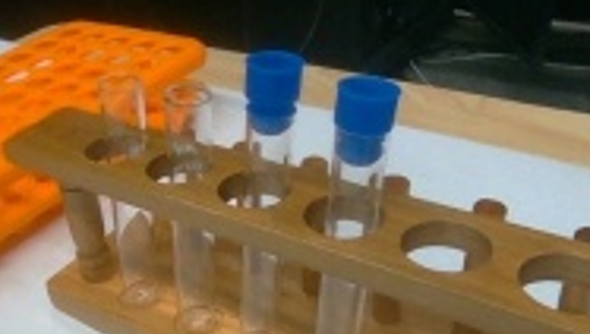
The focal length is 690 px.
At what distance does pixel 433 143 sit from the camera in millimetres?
404

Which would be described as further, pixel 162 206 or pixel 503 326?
pixel 162 206

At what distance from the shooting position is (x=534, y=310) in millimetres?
164

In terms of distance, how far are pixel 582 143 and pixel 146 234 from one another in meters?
0.29

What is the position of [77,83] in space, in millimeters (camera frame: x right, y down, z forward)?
(-126, -49, 389)

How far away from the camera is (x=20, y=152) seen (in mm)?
245

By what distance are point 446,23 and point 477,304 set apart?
2.14 metres

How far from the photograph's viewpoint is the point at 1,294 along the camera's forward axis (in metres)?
0.30

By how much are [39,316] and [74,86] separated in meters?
0.15

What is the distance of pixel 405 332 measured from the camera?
25.5 centimetres

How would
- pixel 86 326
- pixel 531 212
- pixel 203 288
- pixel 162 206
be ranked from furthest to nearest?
pixel 531 212
pixel 86 326
pixel 203 288
pixel 162 206

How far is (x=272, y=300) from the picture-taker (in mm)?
234

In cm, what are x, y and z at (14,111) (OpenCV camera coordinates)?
(-15.3, -3.1, 36.1)

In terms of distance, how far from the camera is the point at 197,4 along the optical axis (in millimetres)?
1725

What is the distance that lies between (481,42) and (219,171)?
6.686ft

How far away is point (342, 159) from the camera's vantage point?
0.19m

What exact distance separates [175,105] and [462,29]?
6.962 ft

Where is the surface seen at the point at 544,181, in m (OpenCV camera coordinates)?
(0.122, 0.008, 0.366)

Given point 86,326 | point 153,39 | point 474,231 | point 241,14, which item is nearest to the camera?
point 474,231

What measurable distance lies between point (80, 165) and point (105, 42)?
23.7 cm

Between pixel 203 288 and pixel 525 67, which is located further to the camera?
pixel 525 67

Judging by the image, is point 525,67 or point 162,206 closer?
point 162,206

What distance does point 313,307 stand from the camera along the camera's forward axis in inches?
10.57
